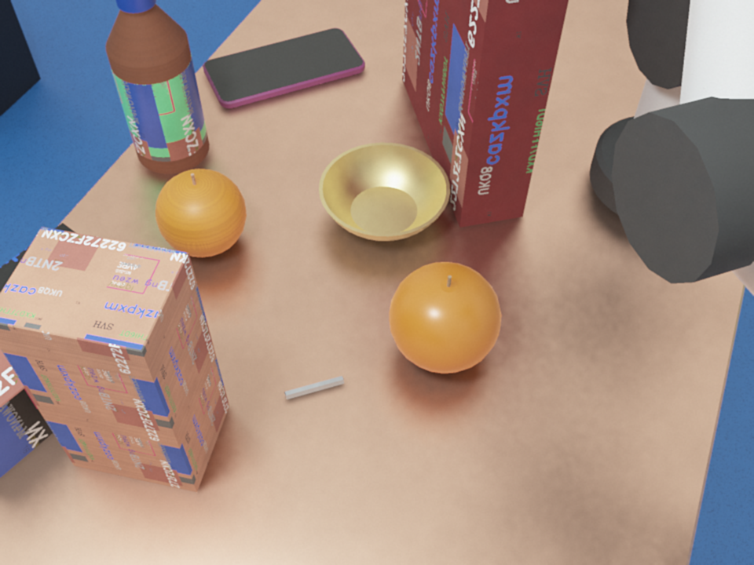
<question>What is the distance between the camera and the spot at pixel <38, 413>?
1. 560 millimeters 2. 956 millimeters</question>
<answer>1. 560 millimeters</answer>
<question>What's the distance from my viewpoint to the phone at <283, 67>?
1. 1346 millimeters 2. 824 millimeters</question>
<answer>2. 824 millimeters</answer>
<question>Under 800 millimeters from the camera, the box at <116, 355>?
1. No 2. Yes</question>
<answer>2. Yes</answer>
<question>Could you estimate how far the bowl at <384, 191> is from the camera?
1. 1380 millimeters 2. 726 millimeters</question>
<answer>2. 726 millimeters</answer>
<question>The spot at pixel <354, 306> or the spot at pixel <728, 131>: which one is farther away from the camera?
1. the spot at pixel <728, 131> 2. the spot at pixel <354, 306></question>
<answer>2. the spot at pixel <354, 306></answer>
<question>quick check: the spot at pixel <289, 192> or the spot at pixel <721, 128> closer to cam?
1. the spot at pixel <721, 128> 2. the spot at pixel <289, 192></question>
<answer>1. the spot at pixel <721, 128></answer>
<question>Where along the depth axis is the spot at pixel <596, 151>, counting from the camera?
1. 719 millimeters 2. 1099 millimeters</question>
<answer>1. 719 millimeters</answer>
